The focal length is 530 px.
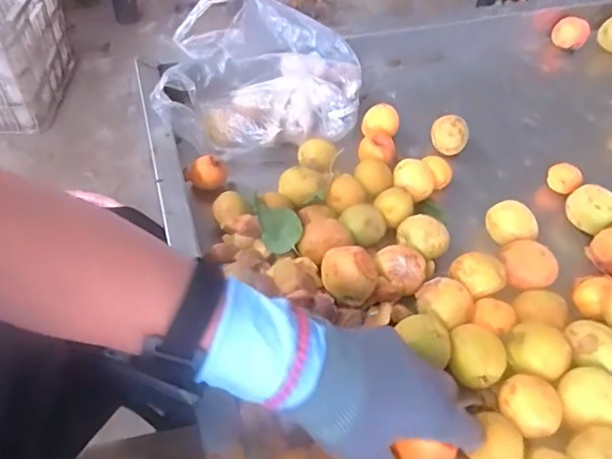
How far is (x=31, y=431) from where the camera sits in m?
0.353

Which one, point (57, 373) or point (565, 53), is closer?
point (57, 373)

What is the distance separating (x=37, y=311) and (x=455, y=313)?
331 mm

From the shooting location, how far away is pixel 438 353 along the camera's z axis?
0.436 metres

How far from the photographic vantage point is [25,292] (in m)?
0.274

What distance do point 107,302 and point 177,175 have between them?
0.321 m

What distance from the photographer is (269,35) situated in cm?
62.8

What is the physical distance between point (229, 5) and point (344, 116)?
196 mm

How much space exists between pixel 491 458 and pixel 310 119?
0.369m

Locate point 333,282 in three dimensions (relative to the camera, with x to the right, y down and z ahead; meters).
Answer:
(0.023, 0.046, 0.468)

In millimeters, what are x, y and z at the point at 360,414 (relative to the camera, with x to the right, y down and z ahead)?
(33, 115, 343)

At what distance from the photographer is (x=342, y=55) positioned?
2.244ft

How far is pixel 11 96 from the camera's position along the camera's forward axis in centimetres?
109.5

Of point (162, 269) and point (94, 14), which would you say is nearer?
point (162, 269)

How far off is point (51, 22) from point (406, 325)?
123.4cm

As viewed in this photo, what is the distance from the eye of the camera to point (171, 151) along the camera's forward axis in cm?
58.5

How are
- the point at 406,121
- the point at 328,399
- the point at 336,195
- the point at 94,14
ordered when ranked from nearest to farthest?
the point at 328,399 < the point at 336,195 < the point at 406,121 < the point at 94,14

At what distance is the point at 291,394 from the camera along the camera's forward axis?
12.43 inches

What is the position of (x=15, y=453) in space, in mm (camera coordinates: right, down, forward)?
(-190, 146, 345)

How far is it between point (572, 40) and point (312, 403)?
69.9 cm

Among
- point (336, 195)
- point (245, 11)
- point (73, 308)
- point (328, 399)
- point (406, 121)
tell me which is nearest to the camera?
point (73, 308)

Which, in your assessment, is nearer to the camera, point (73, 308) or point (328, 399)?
point (73, 308)

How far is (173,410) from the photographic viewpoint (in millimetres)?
353
